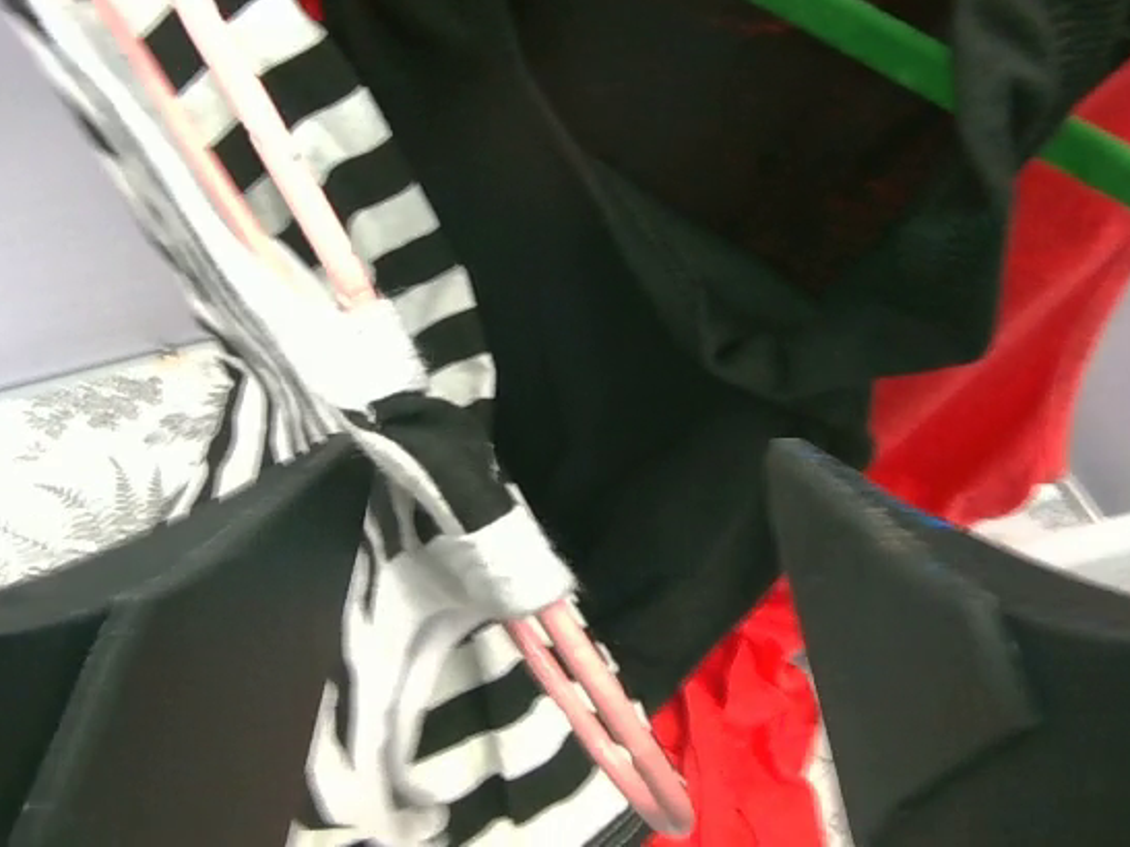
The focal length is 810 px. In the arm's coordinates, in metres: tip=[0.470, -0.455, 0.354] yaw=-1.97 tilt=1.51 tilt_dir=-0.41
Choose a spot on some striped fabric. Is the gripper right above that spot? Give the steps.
Striped fabric: pixel (496, 759)
Spot straight below the gripper: (500, 718)
Offset right in the picture ≈ 0.001 m
Offset up in the picture ≈ -0.012 m
Picture right, in the arm's axes = (cos(yaw), sin(yaw)) = (cos(-1.97), sin(-1.97)) = (-0.389, -0.921)
Picture up, in the arm's axes = (-sin(yaw), cos(yaw)) = (0.921, -0.389)
Move = offset right * picture right + offset up * picture up = 0.001 * (-0.389, -0.921) + (-0.012) * (0.921, -0.389) = (-0.011, 0.004) m
Goal = tip + move = (0.470, -0.455) + (-0.011, 0.004) = (0.459, -0.451) m
Distance to move = sqrt((-0.011)^2 + 0.004^2) = 0.012 m
Lined up (within 0.02 m)? 0.012 < 0.02, so yes
